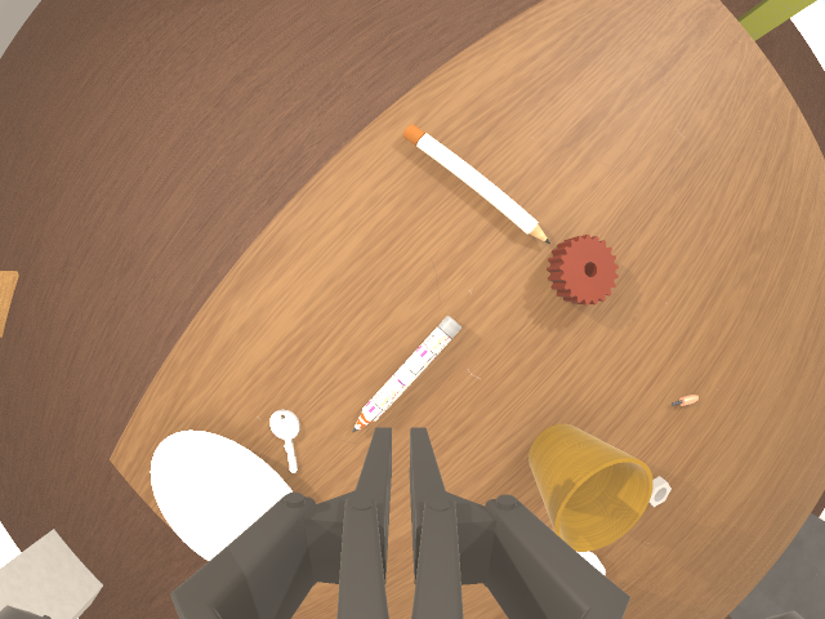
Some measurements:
Input: How much more forward travel do the fingers need to be level with the marker seen at (475, 181)?
Output: ~0.109 m
Input: What left-right shift would put the TCP in line with the cup seen at (597, 497)?
Output: 0.145 m right
Input: Tell me whether the spot at pixel (583, 414) or the plug seen at (686, 400) is closer to the end effector's fingertips.
Output: the spot at pixel (583, 414)
Input: Lateral offset, tool tip to the key seen at (286, 432)?
Output: 0.089 m left
Input: Is the target, the gear seen at (574, 270), left or right of where the fingers are?
Output: right
Input: Q: how far are the fingertips from the nut seen at (661, 491)?
Output: ~0.314 m
Input: Which is nearer to the fingers' tips: the marker seen at (409, 372) or the plate seen at (212, 489)?
Output: the marker
